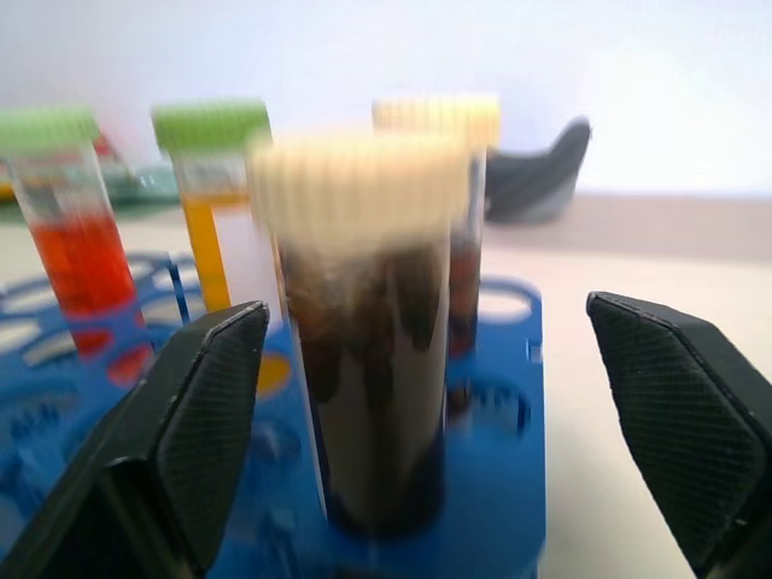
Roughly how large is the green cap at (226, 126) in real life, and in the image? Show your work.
Actual size ≈ 3.4 cm
Endpoints: (154, 130), (268, 125)
Apparent size = √((268 − 154)² + (130 − 125)²) = 114 px
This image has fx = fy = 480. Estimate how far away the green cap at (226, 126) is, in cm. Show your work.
Distance from the camera = focal length × actual size / apparent size = 480 × 3.4 / 114 = 14.3 cm
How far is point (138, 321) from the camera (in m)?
0.186
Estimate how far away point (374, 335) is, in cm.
7.8
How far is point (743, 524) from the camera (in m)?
0.058
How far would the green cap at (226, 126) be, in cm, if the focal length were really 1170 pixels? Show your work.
Distance from the camera = focal length × actual size / apparent size = 1170 × 3.4 / 114 = 34.9 cm
